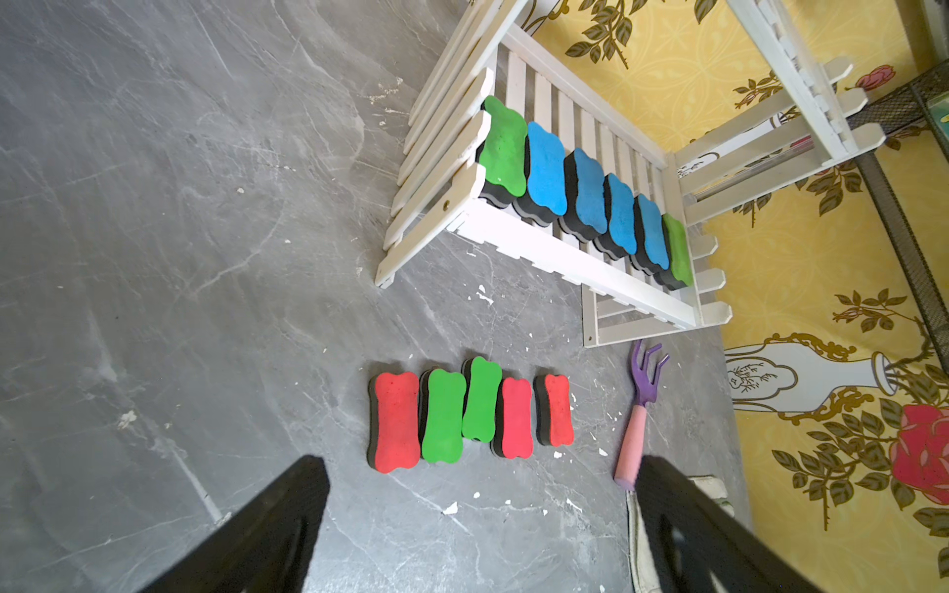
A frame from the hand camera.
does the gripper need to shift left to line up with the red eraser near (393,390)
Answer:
yes
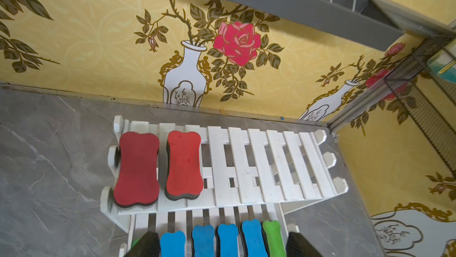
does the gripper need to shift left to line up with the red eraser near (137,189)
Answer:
yes
